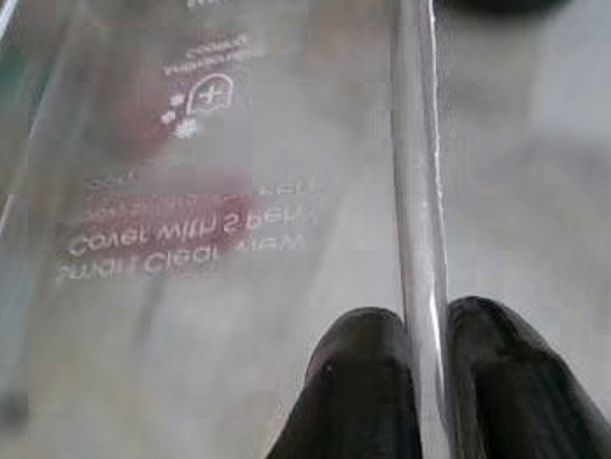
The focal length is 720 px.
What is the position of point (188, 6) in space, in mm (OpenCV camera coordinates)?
(-26, -49, 164)

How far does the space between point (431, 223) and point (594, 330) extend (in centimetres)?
71.2

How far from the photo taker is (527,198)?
833 mm

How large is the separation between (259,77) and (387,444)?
103mm

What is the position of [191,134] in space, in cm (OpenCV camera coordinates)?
(-2.3, -1.9, 15.1)

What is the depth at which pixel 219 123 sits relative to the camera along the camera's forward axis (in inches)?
5.91

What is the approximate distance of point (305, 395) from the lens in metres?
0.073

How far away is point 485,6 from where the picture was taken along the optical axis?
34.13 inches

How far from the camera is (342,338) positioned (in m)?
0.079

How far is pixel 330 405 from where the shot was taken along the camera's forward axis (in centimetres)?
6.7

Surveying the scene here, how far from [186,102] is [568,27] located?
902 mm

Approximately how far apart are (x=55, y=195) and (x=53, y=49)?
36mm

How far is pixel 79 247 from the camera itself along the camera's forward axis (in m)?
0.142

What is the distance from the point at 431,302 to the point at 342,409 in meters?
0.033

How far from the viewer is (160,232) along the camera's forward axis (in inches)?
5.54

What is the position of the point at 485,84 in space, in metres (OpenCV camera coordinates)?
(0.237, -0.189, 0.934)

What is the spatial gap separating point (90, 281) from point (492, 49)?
0.908 metres

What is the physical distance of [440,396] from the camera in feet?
0.275
